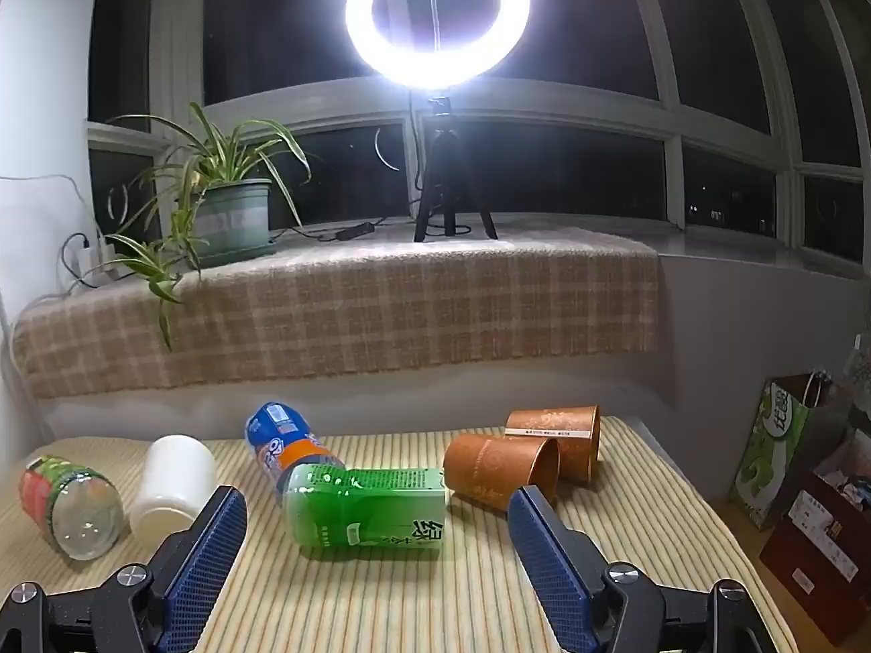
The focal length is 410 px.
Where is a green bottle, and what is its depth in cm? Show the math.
Position in the image: (331, 505)
Opposite edges: (282, 504), (445, 511)
Size in the image = sqrt((445 - 282)**2 + (511 - 504)**2) = 163 px
Real size ~ 11.6 cm
Distance = focal length * real size / size in the image = 410 * 11.6 / 163 = 29.2 cm
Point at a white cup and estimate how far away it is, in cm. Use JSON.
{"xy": [178, 484], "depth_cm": 29.2}
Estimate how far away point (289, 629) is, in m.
0.24
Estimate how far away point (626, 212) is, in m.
1.09
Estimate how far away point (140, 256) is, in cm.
38.4
